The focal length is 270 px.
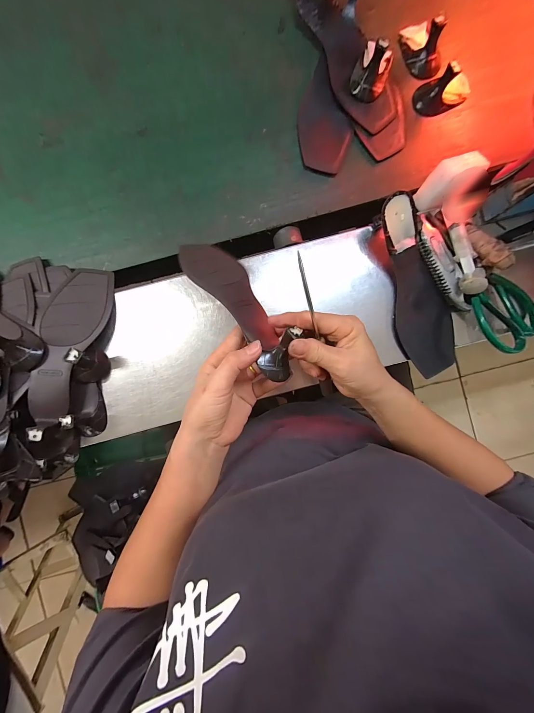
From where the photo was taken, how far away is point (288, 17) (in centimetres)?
40.2

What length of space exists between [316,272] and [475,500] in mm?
301

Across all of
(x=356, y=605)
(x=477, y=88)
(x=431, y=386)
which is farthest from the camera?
(x=431, y=386)

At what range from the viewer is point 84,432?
1.282 ft

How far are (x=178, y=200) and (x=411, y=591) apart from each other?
1.621 feet

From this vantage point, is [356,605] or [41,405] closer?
[356,605]

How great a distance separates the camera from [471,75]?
0.47 m

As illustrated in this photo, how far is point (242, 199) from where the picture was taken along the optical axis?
0.40 meters

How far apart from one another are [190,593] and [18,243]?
50.4 centimetres

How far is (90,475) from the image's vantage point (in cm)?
61.3

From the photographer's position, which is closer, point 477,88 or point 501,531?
point 501,531

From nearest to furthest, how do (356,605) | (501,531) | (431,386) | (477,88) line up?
1. (356,605)
2. (501,531)
3. (477,88)
4. (431,386)

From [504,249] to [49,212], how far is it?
0.64m

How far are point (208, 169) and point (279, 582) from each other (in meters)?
0.49

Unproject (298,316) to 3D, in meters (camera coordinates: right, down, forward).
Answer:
(0.030, -0.038, 0.260)

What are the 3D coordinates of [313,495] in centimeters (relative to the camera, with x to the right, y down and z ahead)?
(3.7, 11.1, 21.8)

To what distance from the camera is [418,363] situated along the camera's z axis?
0.38 meters

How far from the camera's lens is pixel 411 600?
162 millimetres

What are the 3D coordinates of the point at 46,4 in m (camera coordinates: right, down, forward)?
(-0.322, -0.515, 0.399)

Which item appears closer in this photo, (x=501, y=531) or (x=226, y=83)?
(x=501, y=531)

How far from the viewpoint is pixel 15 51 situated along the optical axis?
40.5cm

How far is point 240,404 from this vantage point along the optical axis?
11.87 inches

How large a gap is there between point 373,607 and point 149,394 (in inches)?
13.06
